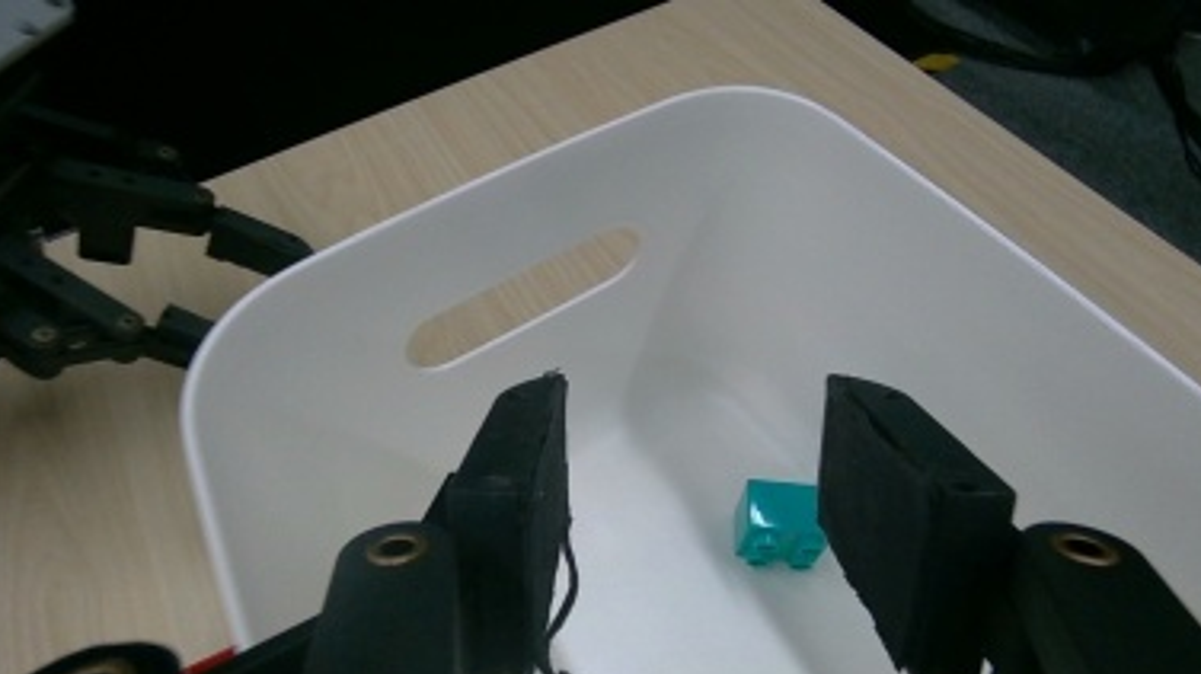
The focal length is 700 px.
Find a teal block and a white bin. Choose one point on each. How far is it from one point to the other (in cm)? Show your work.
Teal block: at (777, 535), depth ≈ 24.5 cm
White bin: at (816, 269), depth ≈ 22.6 cm
Difference across the image ≈ 9.1 cm
Depth difference = 24.5 − 22.6 = 1.9 cm
Distance = √(difference across the image² + depth difference²) = √(9.1² + 1.9²) = 9.3 cm
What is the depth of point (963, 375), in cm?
19.9
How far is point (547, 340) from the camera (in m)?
0.241
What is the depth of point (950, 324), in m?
0.192
